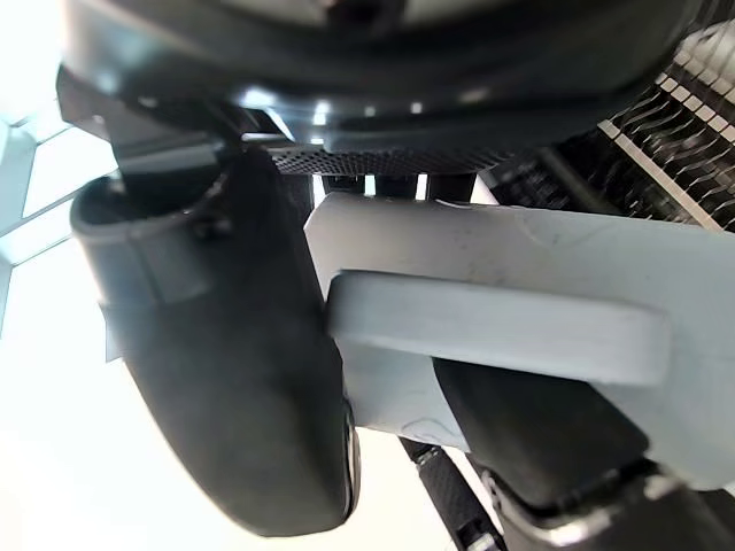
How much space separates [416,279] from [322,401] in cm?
2.8

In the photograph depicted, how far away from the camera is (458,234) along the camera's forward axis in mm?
91

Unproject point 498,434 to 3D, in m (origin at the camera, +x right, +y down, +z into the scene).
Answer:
(0.022, 0.027, 0.061)

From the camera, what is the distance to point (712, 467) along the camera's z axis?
6.9 centimetres

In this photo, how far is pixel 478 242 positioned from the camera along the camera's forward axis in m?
0.088

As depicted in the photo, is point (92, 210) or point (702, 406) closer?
point (92, 210)

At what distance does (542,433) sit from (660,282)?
0.053 metres

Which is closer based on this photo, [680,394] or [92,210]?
[92,210]

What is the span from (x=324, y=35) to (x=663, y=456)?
97 mm

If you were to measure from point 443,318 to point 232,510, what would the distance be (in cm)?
5.4

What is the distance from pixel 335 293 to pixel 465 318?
0.078 feet

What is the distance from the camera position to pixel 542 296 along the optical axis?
6.1 centimetres

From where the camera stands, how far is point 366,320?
0.063 meters

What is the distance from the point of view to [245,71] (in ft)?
0.140

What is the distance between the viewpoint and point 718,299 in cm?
8.6

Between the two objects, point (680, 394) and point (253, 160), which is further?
point (680, 394)

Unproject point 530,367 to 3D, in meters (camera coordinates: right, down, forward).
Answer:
(0.026, 0.014, 0.058)

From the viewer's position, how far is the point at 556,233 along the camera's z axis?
85mm

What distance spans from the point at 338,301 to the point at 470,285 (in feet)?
0.079

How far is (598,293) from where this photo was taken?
80 millimetres

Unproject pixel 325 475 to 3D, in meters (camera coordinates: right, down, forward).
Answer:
(-0.009, 0.037, 0.067)
